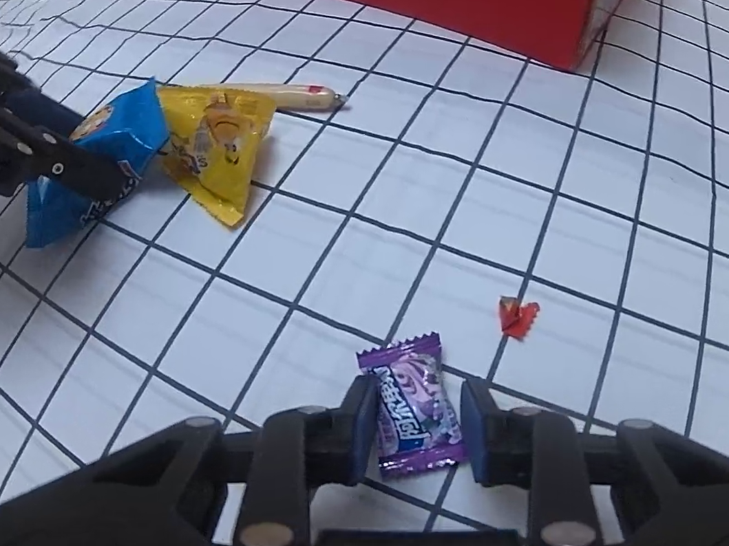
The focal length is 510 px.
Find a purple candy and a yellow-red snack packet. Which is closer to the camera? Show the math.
Purple candy: pixel (417, 420), depth ≈ 14.5 cm
Yellow-red snack packet: pixel (218, 128), depth ≈ 20.4 cm
Comparison: 14.5 < 20.4
Closer: purple candy
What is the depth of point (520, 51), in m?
0.278
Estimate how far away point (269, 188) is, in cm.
22.1
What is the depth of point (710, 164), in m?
0.237
